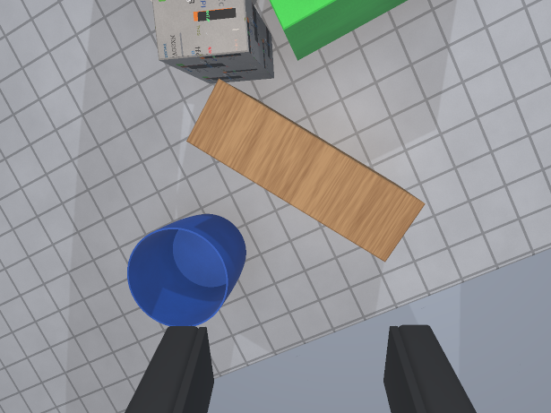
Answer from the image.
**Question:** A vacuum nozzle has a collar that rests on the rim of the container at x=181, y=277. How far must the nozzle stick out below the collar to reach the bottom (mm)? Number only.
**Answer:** 77

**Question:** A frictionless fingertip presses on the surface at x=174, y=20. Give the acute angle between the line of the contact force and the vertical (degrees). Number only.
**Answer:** 0

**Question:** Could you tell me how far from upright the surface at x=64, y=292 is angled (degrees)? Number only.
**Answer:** 90

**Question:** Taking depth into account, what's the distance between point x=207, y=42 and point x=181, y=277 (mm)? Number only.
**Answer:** 221

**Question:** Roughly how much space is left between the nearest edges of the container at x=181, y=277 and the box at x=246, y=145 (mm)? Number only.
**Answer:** 61

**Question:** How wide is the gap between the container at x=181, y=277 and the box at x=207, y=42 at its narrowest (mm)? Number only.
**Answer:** 113

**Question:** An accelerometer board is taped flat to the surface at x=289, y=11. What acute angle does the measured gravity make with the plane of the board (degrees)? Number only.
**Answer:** 90

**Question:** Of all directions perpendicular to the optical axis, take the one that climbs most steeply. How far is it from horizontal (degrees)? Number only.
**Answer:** 12

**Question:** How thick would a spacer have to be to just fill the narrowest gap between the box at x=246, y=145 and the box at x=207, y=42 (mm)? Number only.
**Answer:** 16

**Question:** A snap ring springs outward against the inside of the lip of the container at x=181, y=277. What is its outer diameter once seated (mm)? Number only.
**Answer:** 77

